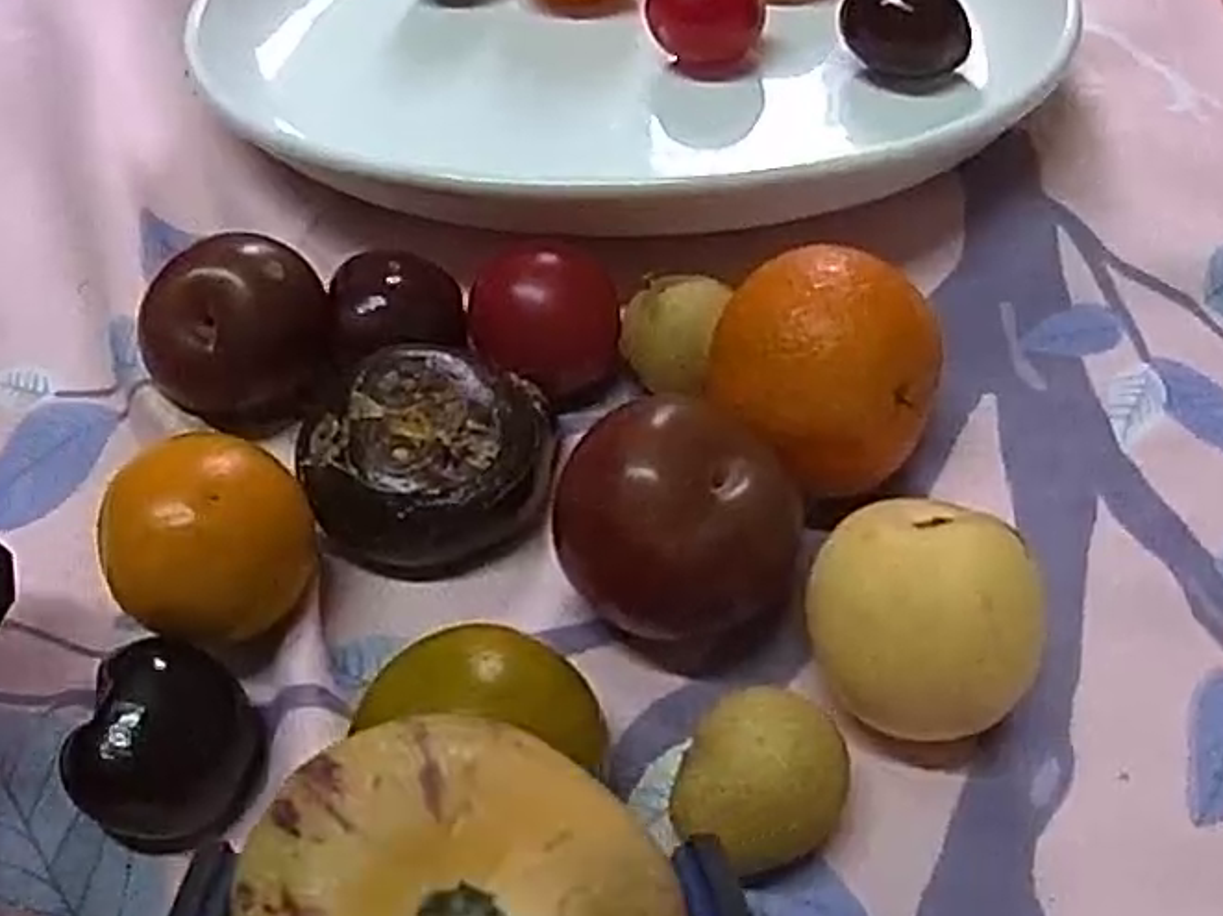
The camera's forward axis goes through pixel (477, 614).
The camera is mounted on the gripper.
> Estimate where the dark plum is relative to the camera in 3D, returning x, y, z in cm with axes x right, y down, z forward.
3.2, -1.0, 17.1
